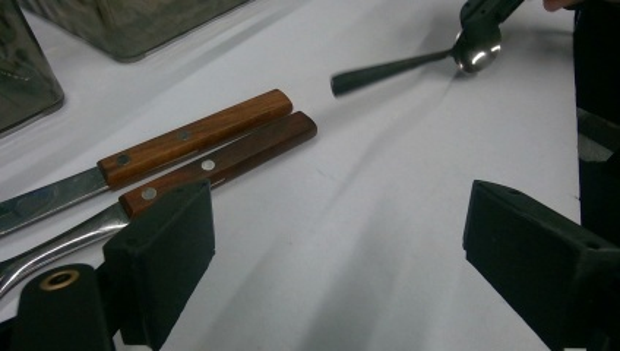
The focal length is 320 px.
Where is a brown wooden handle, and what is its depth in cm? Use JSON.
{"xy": [130, 164], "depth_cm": 13.6}
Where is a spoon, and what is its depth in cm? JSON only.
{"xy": [474, 51], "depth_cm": 22.4}
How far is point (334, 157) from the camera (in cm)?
17.1
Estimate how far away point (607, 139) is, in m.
1.266
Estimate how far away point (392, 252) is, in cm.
14.3
